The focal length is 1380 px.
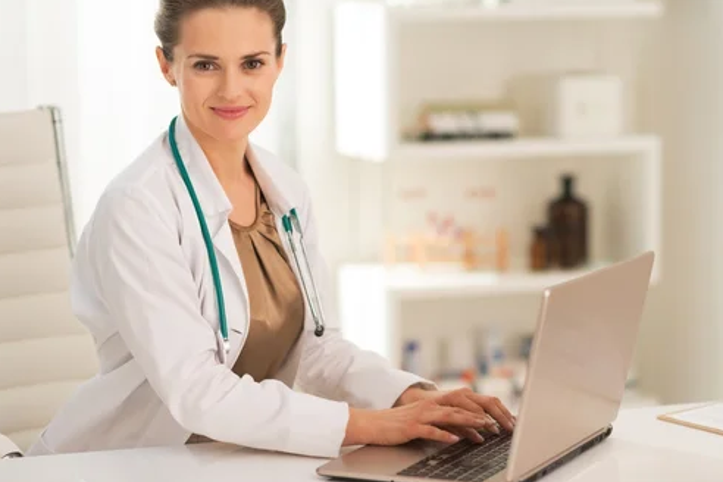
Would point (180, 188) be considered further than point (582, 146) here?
No

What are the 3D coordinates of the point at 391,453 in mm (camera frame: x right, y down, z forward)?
(39, 275, 1786)

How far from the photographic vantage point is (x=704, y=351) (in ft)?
13.1

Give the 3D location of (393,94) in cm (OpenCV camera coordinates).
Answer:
(8, -36, 342)

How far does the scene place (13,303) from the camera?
2.48 m

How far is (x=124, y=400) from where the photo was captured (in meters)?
2.04

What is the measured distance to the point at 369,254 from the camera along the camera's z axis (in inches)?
150

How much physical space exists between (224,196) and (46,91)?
156cm

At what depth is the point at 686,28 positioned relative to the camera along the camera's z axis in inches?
156

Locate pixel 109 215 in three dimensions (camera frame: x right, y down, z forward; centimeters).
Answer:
(-35, -4, 192)

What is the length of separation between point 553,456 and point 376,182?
2144 millimetres

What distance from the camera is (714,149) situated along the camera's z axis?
3907mm

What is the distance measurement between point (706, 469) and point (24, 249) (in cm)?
132

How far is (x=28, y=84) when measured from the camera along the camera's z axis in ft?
11.2

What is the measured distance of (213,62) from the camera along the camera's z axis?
2.04 metres

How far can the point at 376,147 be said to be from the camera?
347cm

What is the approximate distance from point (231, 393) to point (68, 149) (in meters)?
1.80

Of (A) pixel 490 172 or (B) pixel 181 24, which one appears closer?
(B) pixel 181 24

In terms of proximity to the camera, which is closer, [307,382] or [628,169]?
[307,382]

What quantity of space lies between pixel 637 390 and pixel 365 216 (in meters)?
0.99

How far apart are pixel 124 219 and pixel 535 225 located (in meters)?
2.14
